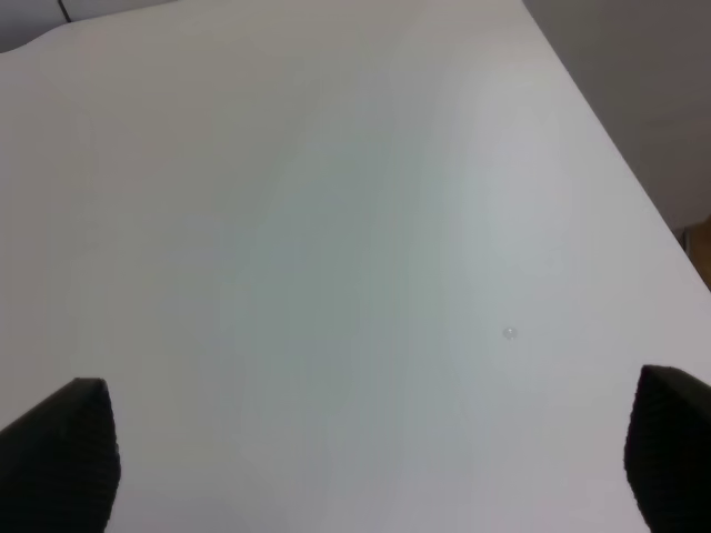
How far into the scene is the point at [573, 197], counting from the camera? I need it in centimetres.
46.7 cm.
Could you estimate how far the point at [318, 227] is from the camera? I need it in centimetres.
46.3 cm.
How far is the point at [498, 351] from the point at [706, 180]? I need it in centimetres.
78.7 cm.
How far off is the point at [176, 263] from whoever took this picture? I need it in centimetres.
45.0 cm.
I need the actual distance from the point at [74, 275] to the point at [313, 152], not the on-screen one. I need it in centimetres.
19.1 cm.
